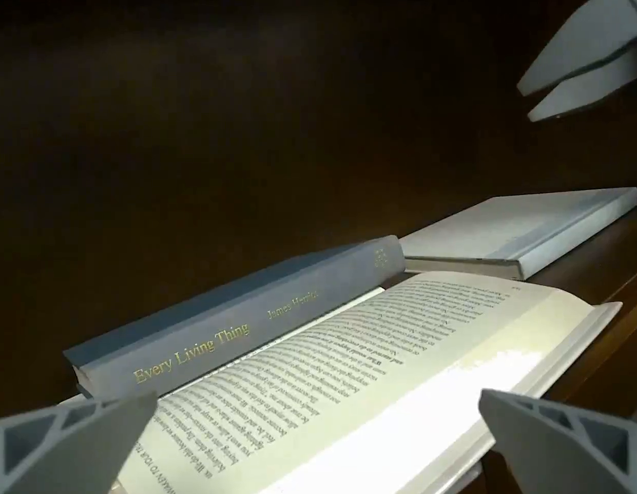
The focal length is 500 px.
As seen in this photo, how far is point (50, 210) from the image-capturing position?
396mm

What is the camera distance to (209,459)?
18.2 cm

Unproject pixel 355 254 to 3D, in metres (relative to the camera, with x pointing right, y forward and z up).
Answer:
(0.029, 0.369, -0.005)

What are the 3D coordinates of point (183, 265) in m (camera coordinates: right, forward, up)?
(-0.125, 0.459, -0.017)

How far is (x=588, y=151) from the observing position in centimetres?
57.3

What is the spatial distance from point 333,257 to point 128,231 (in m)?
0.192

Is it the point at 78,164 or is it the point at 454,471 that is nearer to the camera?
the point at 454,471

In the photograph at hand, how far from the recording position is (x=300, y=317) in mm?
338

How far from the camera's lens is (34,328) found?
15.34 inches

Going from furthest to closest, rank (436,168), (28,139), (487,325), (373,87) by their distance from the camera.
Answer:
(436,168), (373,87), (28,139), (487,325)

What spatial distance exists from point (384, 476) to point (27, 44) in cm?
41.8

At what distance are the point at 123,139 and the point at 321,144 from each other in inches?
8.17

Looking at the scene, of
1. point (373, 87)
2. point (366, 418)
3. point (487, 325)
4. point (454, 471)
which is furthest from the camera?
point (373, 87)

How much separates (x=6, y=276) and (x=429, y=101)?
0.508m

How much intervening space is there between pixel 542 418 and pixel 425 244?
456 millimetres

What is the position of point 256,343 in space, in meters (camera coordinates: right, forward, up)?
(-0.039, 0.319, -0.063)

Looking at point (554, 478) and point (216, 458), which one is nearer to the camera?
point (554, 478)

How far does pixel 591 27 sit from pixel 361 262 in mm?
214

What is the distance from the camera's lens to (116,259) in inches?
16.75

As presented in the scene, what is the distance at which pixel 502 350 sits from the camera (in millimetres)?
224

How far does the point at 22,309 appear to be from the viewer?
385 mm

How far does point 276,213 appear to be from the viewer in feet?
1.681

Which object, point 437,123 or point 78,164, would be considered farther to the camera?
point 437,123
